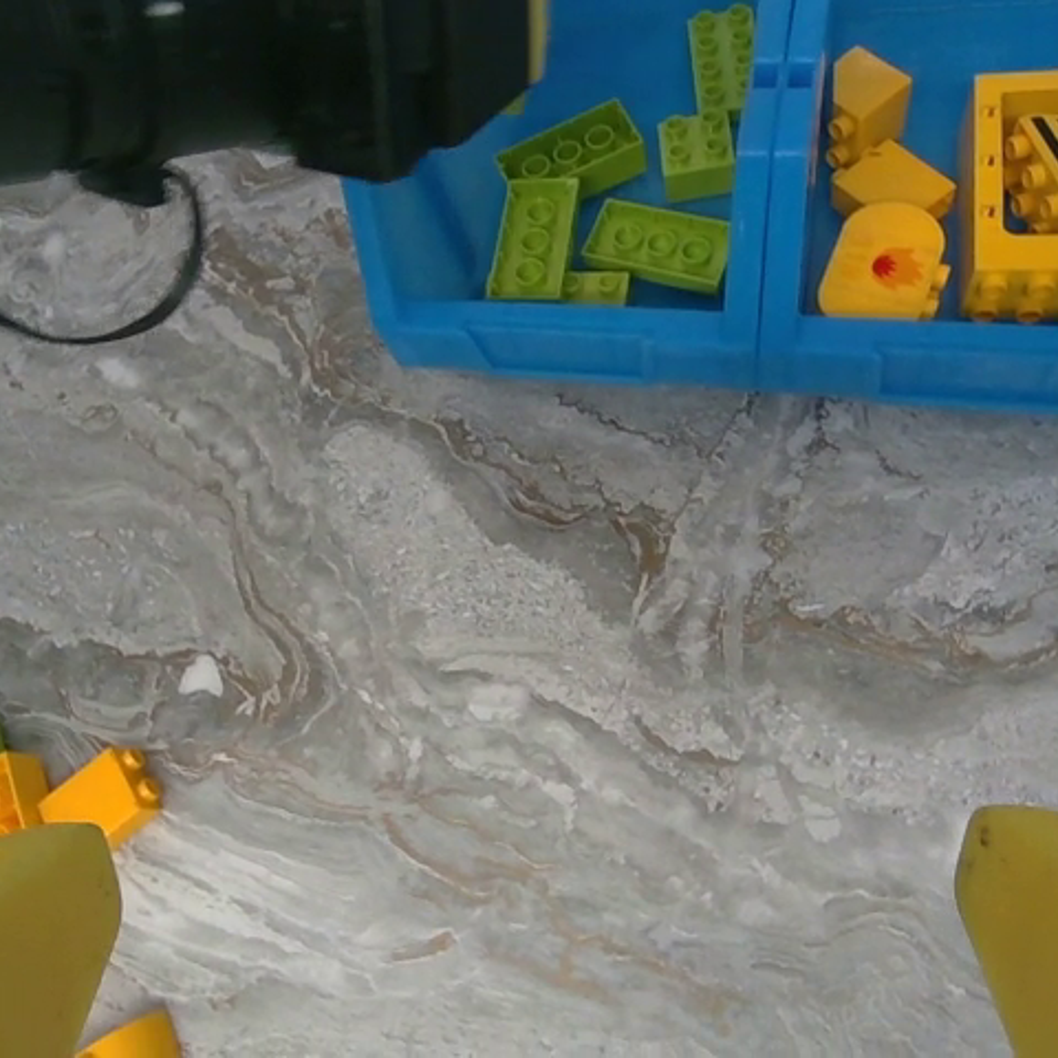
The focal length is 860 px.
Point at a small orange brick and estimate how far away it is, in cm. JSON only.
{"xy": [111, 794], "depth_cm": 34.5}
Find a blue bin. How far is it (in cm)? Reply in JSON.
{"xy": [424, 230], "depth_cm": 35.6}
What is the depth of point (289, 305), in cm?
43.7
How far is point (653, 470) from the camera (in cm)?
35.8
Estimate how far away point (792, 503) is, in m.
0.34
